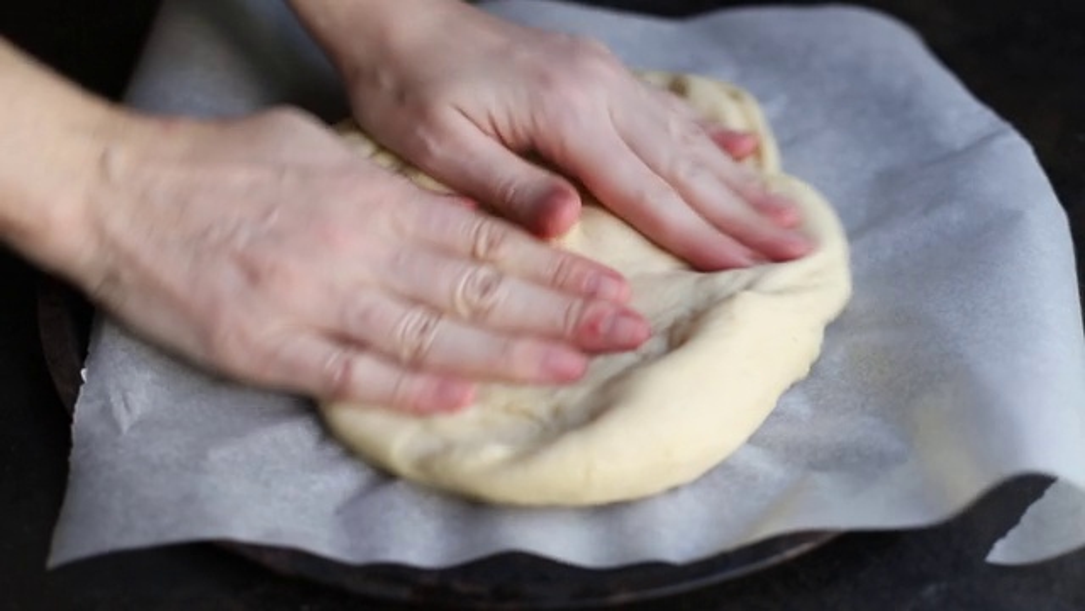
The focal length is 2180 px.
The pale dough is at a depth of 27.5 inches.
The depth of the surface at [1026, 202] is 32.0 inches.
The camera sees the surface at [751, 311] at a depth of 28.7 inches.
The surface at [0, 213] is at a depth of 27.7 inches.
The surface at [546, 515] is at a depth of 27.0 inches.
